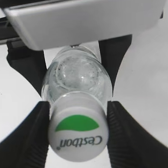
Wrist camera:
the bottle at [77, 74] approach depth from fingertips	0.042 m
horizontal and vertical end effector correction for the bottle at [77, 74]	0.000 m to the left / 0.008 m up
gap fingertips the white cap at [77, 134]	0.017 m
